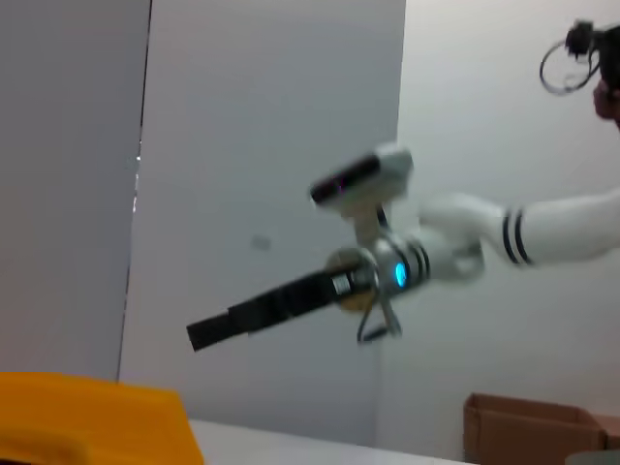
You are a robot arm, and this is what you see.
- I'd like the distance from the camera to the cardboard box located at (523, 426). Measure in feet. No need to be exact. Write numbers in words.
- Eight feet
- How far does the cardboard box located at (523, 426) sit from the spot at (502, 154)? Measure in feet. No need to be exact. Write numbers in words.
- Four feet
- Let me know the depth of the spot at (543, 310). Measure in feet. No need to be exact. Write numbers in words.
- Nine feet
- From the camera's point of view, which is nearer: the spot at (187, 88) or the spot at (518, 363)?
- The spot at (187, 88)
